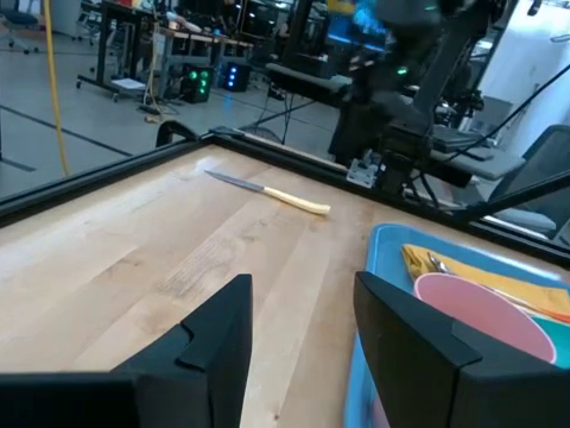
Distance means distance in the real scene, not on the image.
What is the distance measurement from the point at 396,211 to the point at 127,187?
478mm

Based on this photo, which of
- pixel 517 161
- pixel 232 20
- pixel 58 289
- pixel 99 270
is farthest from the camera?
pixel 232 20

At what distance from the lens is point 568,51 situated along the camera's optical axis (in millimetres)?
4038

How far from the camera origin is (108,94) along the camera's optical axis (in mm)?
4002

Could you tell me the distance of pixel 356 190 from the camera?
745 millimetres

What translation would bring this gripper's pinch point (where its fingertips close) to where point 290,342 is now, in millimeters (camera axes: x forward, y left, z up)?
(221, 0, -91)

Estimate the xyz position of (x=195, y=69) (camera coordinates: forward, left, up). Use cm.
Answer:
(392.7, 93.0, 148.8)

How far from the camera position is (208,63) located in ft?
13.144

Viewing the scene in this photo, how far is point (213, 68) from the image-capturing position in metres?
4.034

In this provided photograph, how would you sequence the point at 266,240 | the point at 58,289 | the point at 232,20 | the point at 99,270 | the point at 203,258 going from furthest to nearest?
the point at 232,20 → the point at 266,240 → the point at 203,258 → the point at 99,270 → the point at 58,289

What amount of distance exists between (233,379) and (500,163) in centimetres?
127.9

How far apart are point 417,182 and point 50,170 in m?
2.209

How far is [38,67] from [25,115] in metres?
1.774

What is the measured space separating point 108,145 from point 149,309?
9.224 feet

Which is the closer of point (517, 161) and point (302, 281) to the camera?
point (302, 281)

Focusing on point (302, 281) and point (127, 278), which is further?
point (302, 281)

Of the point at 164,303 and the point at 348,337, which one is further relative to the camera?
the point at 348,337

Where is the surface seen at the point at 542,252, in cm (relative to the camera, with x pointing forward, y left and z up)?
(71.4, -46.3, -7.0)

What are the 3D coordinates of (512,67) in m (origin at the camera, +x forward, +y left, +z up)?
(4.325, -2.481, 1.604)

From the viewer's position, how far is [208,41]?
394.4 cm

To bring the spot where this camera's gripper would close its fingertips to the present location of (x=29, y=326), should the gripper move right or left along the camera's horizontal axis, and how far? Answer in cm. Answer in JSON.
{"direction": "left", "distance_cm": 19.0}

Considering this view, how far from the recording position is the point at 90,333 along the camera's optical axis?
27.8 cm

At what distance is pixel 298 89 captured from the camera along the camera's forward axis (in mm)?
1346

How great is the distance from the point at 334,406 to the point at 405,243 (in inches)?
13.32

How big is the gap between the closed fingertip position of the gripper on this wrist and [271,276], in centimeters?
30.8

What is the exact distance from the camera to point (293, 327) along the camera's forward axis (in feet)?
1.149

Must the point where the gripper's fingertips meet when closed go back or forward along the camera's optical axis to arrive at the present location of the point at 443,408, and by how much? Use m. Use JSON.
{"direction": "back", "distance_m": 0.046}
